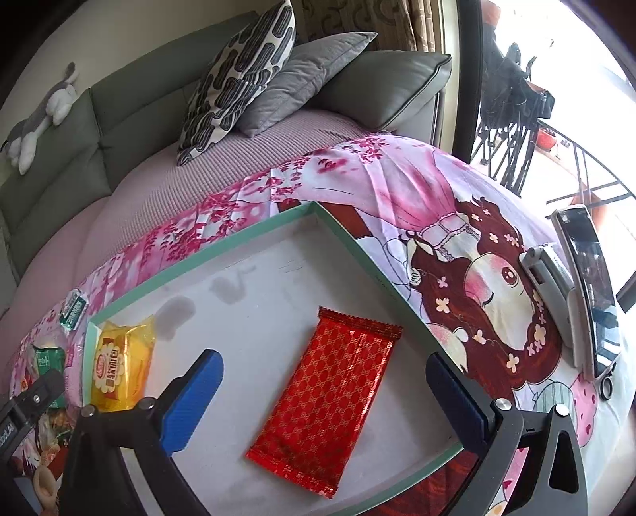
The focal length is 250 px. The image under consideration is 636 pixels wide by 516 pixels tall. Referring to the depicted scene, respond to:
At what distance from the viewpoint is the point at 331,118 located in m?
0.459

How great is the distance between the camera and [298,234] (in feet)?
0.790

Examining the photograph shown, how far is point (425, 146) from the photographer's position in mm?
345

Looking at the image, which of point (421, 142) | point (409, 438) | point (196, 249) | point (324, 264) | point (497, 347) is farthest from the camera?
point (421, 142)

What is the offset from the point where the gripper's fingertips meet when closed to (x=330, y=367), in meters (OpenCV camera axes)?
(0.004, 0.019, 0.020)

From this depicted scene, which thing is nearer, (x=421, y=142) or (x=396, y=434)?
(x=396, y=434)

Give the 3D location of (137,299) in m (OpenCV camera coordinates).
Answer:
(-0.193, 0.020, 0.201)

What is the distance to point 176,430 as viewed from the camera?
6.0 cm

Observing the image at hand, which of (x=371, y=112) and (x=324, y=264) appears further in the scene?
(x=371, y=112)

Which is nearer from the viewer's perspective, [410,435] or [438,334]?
[410,435]

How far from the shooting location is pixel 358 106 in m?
0.428

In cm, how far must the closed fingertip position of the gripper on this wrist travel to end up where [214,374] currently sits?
6.0

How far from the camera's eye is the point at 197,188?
357 mm

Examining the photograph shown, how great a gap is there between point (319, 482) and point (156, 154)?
91.7 centimetres

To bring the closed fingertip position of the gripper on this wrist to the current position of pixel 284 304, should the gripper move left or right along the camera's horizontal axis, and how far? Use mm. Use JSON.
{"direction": "left", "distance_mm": 32}

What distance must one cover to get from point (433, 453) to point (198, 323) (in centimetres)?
21.1

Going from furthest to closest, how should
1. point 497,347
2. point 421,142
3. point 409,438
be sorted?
point 421,142
point 497,347
point 409,438

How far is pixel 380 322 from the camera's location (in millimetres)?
162

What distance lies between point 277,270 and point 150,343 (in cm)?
13.9

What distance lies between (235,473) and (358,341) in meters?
0.129

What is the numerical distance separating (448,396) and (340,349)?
0.278ft

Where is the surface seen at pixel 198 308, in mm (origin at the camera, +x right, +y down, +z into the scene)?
(-115, 26, 206)

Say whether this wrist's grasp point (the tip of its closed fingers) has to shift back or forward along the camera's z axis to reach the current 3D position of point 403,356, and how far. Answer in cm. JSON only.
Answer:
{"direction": "forward", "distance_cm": 2.6}

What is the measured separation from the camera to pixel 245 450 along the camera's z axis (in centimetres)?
13.0

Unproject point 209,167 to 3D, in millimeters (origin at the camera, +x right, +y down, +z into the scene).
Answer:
(-209, -208, 383)

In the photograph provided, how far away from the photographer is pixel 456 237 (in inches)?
8.43

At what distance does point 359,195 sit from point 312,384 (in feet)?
0.717
